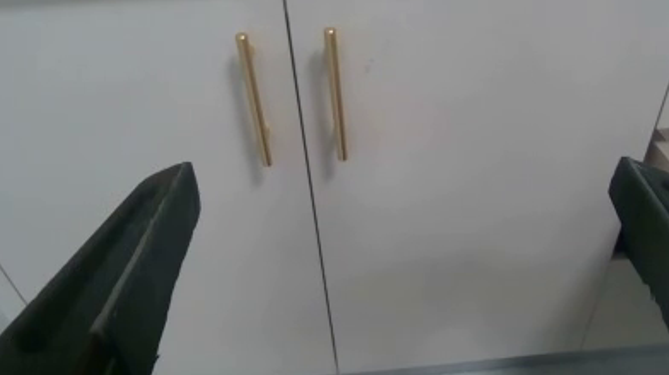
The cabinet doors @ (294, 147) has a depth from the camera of 62.1 cm.
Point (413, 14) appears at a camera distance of 53.1 cm.
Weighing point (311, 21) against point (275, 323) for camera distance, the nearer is point (311, 21).
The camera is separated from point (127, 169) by 62.6 cm.
